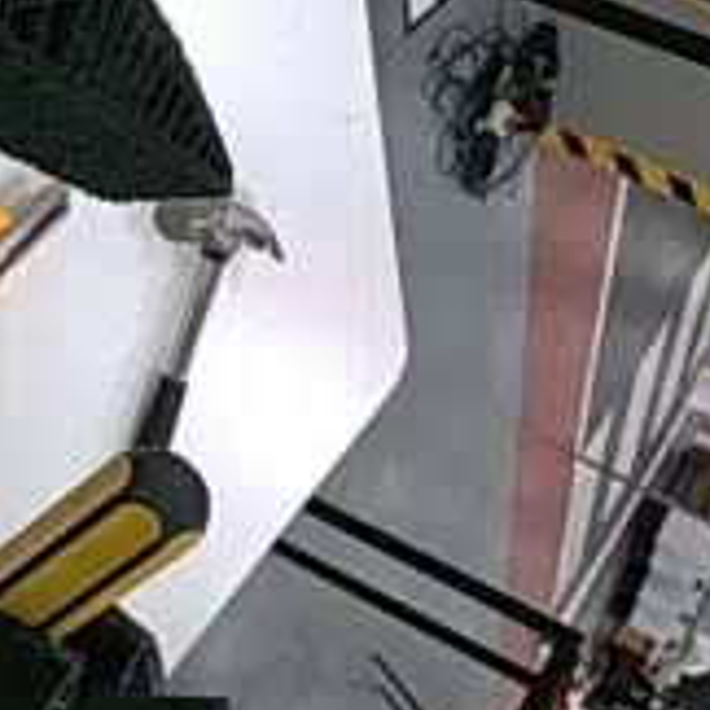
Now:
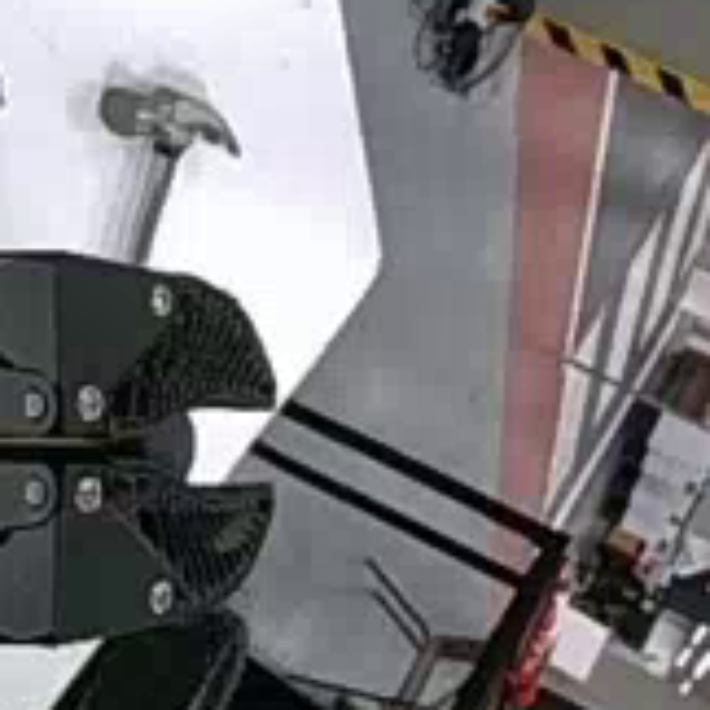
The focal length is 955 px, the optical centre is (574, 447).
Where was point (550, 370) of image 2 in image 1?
[559, 466]
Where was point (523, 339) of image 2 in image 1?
[533, 439]
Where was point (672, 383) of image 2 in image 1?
[680, 479]
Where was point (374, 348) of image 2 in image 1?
[387, 443]
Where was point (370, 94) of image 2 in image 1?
[391, 199]
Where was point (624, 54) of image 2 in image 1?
[634, 160]
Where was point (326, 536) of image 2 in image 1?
[335, 632]
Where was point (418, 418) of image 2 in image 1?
[429, 513]
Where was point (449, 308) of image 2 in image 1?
[461, 405]
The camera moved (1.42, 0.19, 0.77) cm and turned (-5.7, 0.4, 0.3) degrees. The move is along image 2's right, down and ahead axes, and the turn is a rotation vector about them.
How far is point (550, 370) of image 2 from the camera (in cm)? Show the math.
In image 1: (559, 466)
Lens distortion: small
With the camera's turn undone = (559, 466) rotated by (5.7, -0.4, -0.3) degrees = (552, 371)
Shift in x = 552 − 550 = 2 px, too small to triangulate
Depth ≈ 575.6 cm
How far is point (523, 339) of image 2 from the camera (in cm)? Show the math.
In image 1: (533, 439)
Lens distortion: small
With the camera's turn undone = (533, 439) rotated by (5.7, -0.4, -0.3) degrees = (526, 344)
Shift in y = 344 − 339 = 5 px, too small to triangulate
Depth ≈ 489.3 cm
